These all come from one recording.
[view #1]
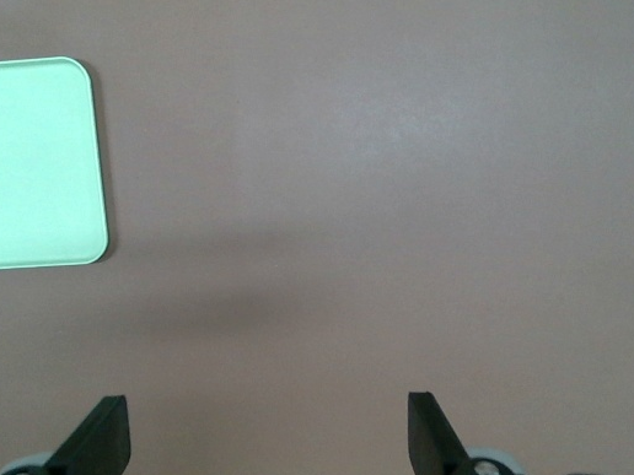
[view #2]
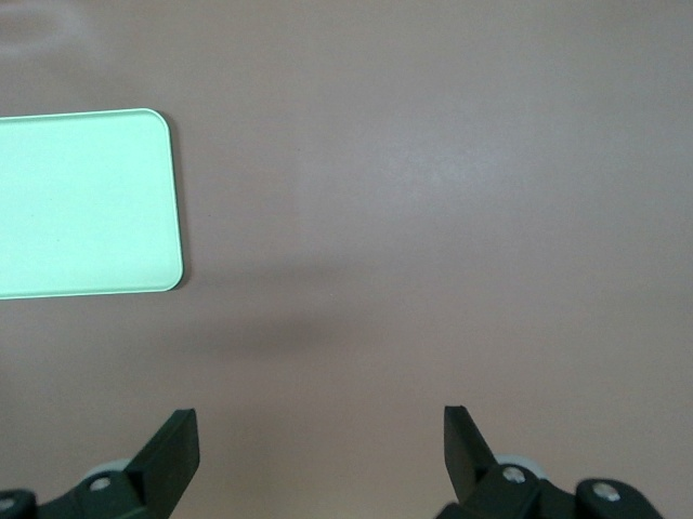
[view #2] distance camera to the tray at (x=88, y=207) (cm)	61.6
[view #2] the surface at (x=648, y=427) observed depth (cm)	63.0
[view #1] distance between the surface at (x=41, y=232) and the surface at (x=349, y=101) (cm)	43.8
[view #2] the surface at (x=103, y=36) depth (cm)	59.0
